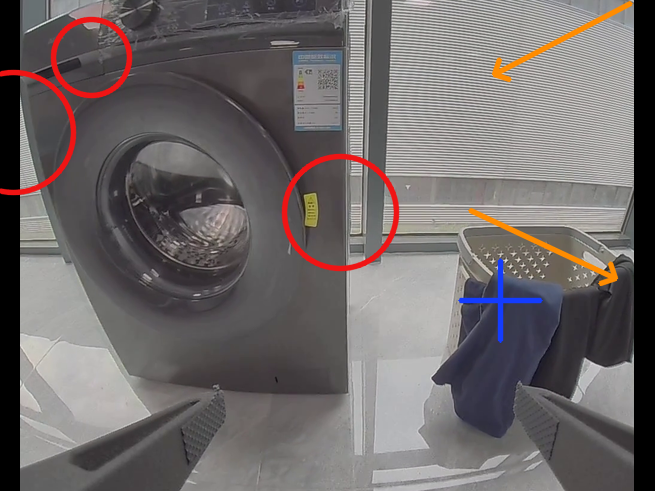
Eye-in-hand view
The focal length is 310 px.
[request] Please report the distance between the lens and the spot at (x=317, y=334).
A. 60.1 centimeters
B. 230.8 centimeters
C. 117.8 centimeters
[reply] A
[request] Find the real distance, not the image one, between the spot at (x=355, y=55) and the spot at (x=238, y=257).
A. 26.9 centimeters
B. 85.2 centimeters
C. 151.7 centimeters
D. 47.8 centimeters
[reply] B
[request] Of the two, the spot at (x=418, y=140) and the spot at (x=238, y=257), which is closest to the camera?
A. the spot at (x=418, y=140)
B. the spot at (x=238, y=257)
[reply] B
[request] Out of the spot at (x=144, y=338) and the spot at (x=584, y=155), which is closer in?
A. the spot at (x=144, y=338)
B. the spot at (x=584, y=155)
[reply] A
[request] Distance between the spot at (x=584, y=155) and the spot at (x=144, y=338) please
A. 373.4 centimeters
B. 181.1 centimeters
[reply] B
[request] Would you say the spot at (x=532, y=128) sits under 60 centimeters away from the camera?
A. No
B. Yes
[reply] A
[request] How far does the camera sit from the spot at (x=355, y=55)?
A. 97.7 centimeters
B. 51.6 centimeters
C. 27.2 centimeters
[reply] A
